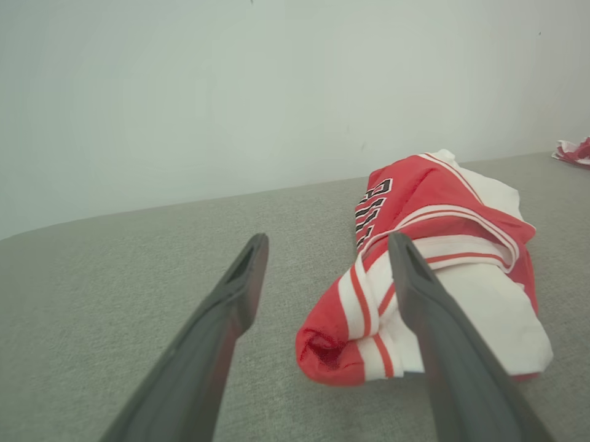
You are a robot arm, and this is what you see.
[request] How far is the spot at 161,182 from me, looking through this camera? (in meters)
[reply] about 0.567 meters
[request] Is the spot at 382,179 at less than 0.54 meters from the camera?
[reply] yes
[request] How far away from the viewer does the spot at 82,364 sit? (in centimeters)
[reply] about 20.4 centimeters
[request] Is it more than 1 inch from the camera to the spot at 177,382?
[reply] yes
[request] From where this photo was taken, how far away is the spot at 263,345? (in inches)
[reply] about 8.0 inches
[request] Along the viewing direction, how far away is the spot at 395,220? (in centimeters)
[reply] about 23.3 centimeters
